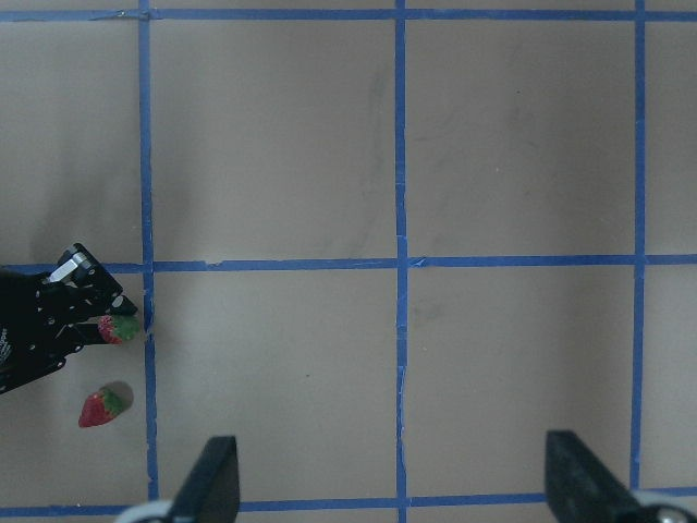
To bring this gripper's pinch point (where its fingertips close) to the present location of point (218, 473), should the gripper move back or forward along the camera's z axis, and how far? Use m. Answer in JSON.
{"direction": "back", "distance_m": 0.036}

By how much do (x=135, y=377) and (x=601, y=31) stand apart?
0.565 metres

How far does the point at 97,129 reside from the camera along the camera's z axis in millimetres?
476

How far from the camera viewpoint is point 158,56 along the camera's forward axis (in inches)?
18.72

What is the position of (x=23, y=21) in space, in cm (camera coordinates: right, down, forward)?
(-30.6, -22.7, 46.9)

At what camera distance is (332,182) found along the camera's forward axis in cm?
48.7

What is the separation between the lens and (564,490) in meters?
0.132

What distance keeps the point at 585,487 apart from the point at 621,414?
1.495 feet

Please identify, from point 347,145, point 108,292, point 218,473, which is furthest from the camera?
point 347,145

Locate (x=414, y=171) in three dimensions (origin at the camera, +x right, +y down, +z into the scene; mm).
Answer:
(63, -89, 490)

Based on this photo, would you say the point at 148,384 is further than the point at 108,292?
Yes

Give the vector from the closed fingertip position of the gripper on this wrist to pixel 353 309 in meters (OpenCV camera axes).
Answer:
(-0.009, -0.013, 0.333)

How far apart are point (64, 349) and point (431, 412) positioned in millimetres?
333

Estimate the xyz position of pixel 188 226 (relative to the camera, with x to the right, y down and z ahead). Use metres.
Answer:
(-0.154, -0.036, 0.483)

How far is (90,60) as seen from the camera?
1.552 ft

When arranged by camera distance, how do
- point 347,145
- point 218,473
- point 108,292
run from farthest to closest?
1. point 347,145
2. point 108,292
3. point 218,473

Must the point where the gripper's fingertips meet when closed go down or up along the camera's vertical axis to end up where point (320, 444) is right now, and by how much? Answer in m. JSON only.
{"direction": "down", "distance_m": 0.120}

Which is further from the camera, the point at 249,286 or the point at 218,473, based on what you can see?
the point at 249,286

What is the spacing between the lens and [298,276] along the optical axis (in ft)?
1.606

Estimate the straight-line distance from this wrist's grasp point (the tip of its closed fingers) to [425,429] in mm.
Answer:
362

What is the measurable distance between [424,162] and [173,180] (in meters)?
0.241

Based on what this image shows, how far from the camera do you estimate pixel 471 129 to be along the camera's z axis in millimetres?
491

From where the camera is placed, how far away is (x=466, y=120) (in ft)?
1.609

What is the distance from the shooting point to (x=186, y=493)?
11.4cm

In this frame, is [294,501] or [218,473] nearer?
[218,473]

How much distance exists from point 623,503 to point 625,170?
0.467 m

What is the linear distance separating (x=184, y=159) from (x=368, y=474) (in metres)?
0.355
